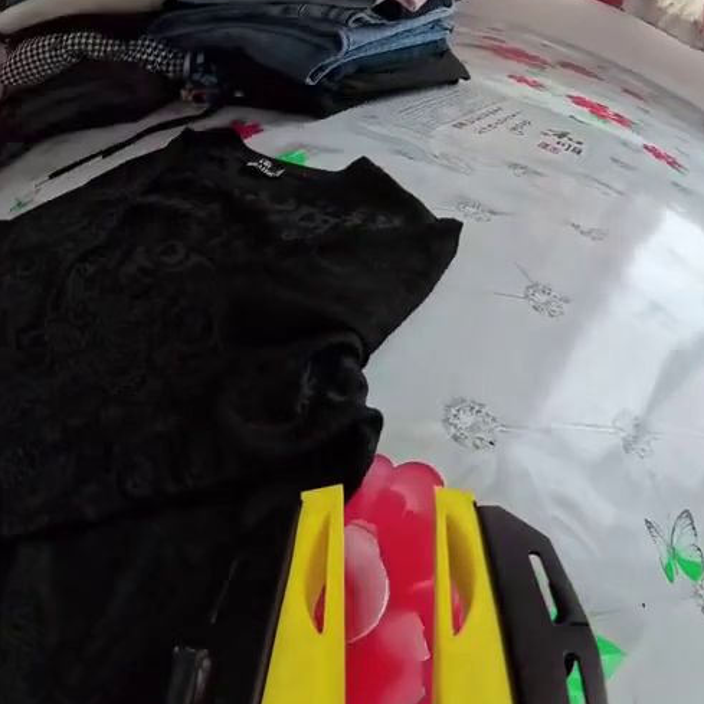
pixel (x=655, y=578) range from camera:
0.184 meters.
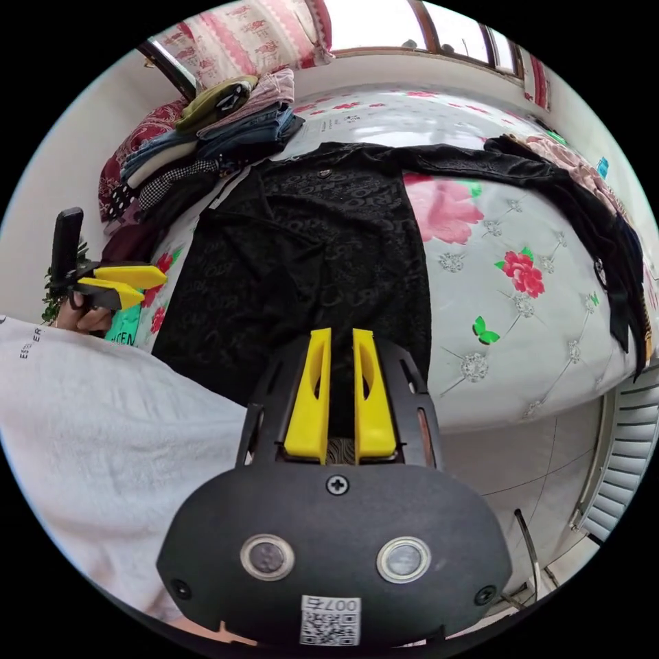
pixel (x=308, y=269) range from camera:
0.314 meters.
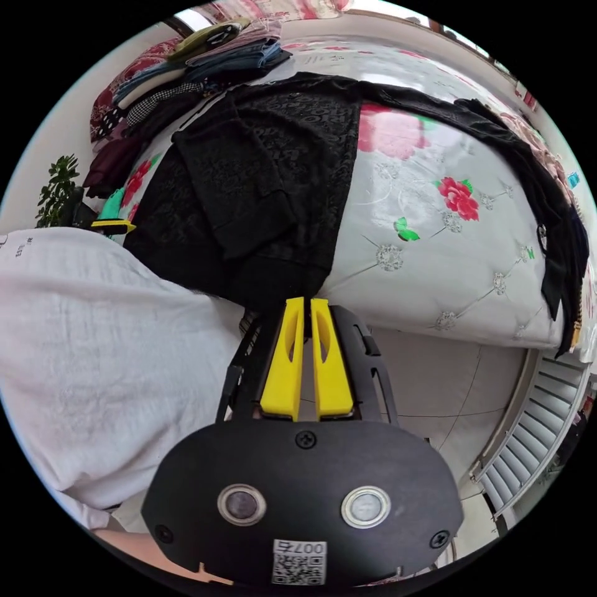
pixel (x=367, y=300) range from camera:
0.227 meters.
